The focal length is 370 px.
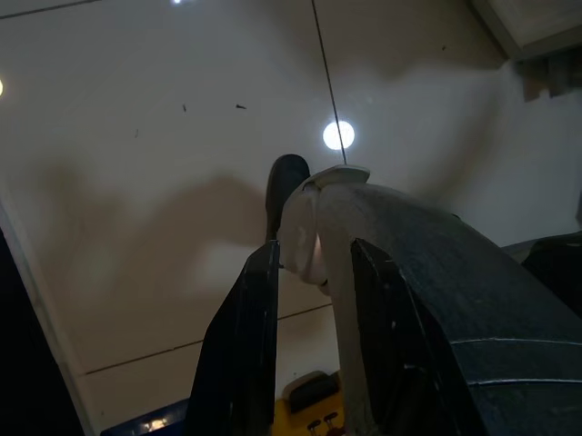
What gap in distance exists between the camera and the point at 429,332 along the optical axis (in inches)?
3.03

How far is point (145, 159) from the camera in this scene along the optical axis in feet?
1.86

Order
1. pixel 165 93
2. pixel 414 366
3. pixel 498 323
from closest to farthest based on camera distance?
1. pixel 414 366
2. pixel 498 323
3. pixel 165 93

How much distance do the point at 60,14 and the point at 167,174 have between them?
262 millimetres

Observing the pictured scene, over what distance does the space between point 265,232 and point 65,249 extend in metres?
0.31

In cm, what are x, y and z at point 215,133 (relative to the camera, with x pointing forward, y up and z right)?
(57.8, 13.0, -12.2)

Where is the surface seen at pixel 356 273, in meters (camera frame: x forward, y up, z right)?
(0.107, -0.016, 0.018)

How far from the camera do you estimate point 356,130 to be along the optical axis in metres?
0.62

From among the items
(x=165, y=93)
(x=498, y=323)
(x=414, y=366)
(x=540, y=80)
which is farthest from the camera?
(x=540, y=80)

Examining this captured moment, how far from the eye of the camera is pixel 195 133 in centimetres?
57.3

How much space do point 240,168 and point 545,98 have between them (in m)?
0.59

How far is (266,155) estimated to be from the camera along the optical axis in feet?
1.96

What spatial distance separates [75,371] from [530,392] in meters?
0.69

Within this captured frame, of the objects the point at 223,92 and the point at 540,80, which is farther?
the point at 540,80

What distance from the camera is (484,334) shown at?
107 mm

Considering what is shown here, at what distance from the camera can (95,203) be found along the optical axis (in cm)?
56.5

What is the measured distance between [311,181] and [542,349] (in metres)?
0.26

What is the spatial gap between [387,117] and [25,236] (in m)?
0.60

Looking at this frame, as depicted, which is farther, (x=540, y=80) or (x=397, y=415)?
(x=540, y=80)

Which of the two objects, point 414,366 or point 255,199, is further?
point 255,199

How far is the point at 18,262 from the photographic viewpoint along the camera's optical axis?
0.56 meters

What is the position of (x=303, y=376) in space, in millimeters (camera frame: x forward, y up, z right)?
(688, -297, 17)

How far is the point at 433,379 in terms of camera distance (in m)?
0.07
